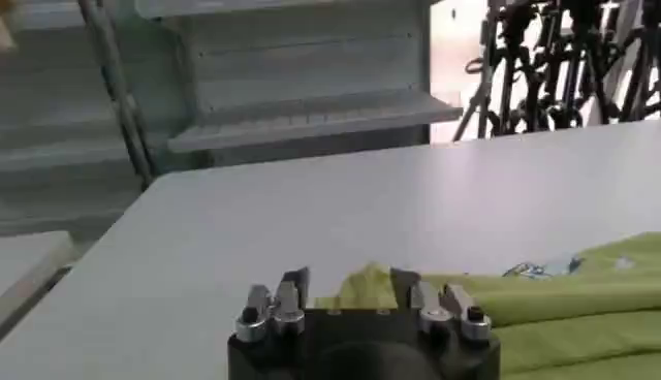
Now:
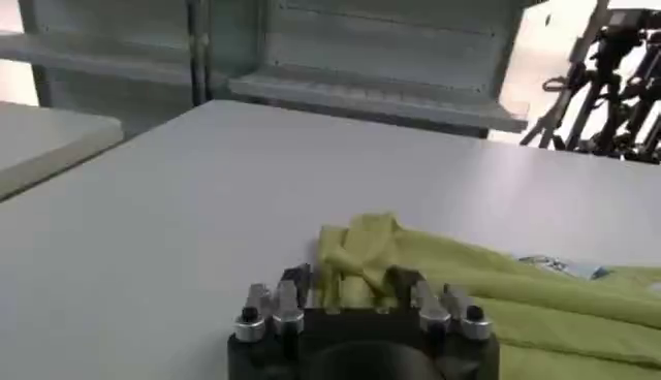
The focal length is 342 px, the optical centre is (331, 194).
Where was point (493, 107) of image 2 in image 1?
[428, 102]
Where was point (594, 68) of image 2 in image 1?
[504, 46]
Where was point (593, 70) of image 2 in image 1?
[503, 48]
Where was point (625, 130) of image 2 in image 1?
[544, 92]
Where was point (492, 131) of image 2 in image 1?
[433, 125]
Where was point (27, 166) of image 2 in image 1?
out of view
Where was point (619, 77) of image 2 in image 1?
[526, 50]
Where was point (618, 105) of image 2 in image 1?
[533, 74]
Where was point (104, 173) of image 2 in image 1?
[68, 302]
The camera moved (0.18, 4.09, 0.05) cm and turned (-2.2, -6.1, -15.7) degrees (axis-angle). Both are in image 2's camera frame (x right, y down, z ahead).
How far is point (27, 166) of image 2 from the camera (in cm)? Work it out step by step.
In image 1: out of view, so can't triangulate
Depth ≈ 31.5 cm
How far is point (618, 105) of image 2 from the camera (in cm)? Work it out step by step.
In image 1: (533, 74)
Lens distortion: small
With the camera's turn undone = (533, 74) rotated by (2.2, 6.1, 15.7) degrees = (618, 119)
Shift in y = 119 − 105 = 14 px
Pixels from centre = 119 − 194 = -75 px
Depth = (focal length × move down − pixels from centre × move ahead) ÷ shift = (342 × 4.09 − (-75) × 0.05) ÷ 14 = (1398.78 − (-3.75)) ÷ 14 = 1402.53 ÷ 14 = 100.2 cm
